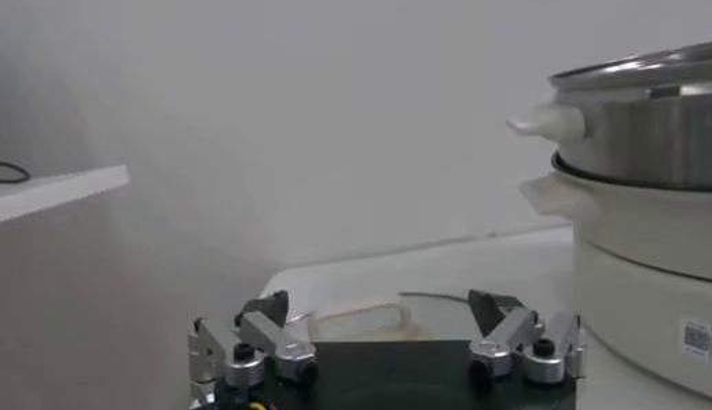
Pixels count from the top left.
For the log: distance between the spot at pixel (525, 37) and the steamer seen at (682, 142)?
roughly 0.377 m

distance from the spot at pixel (707, 257) to the spot at pixel (620, 161)?
roughly 0.076 m

For my depth test, please say which of the steamer seen at (682, 142) and the spot at pixel (219, 102) is the farther object.
the spot at pixel (219, 102)

The spot at pixel (333, 303) is how far from the camera?
roughly 0.548 m

Pick the nearer of the spot at pixel (620, 161) and the spot at pixel (73, 147).
the spot at pixel (620, 161)

Of the spot at pixel (707, 257) and the spot at pixel (294, 116), which has the smaller depth?
the spot at pixel (707, 257)

